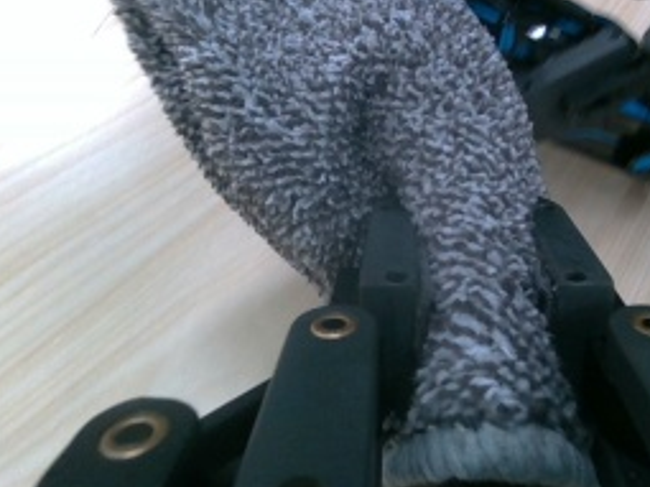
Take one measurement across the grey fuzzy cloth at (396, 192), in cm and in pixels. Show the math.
True span ≈ 5.5 cm
Opposite edges: (285, 255), (527, 119)
Span in pixels = √((527 − 285)² + (255 − 119)²) = 278 px
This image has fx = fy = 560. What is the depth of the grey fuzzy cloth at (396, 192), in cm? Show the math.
Distance from the camera = focal length × true span / span in pixels = 560 × 5.5 / 278 = 11.1 cm
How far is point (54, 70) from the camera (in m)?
0.241
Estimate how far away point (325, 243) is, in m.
0.108
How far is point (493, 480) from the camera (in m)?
0.069
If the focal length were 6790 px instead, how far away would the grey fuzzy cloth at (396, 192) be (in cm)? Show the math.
Distance from the camera = focal length × true span / span in pixels = 6790 × 5.5 / 278 = 134.3 cm
